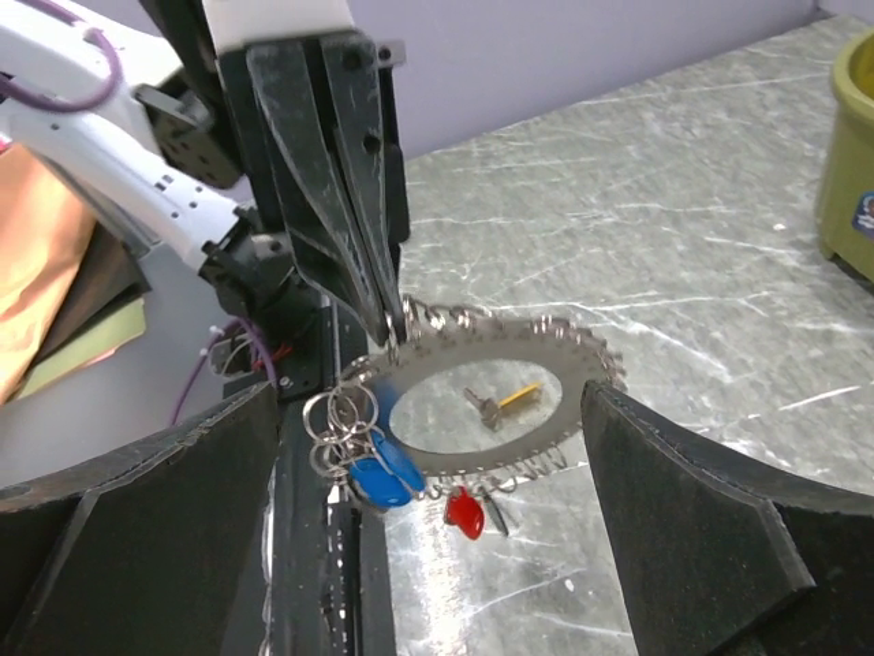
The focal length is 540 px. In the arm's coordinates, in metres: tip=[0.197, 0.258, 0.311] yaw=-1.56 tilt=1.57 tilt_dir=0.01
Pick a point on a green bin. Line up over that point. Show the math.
Green bin: pixel (844, 201)
Going straight down, the gripper lands at: (550, 622)
Error right in the picture ≈ 0.276 m
Error up in the picture ≈ 0.273 m
Picture right, in the arm's axes = (cos(yaw), sin(yaw)) = (cos(-1.56), sin(-1.56)) = (0.011, -1.000)
Picture up, in the arm's axes = (-sin(yaw), cos(yaw)) = (1.000, 0.011)
Move = error right × picture right + error up × picture up = 0.276 × (0.011, -1.000) + 0.273 × (1.000, 0.011) = (0.276, -0.273) m
Goal = tip + move = (0.197, 0.258) + (0.276, -0.273) = (0.473, -0.015) m
Distance to move = √(0.276² + (-0.273)²) = 0.388 m
Lined up to begin with (within 0.02 m)? 0.388 ≥ 0.02, so no
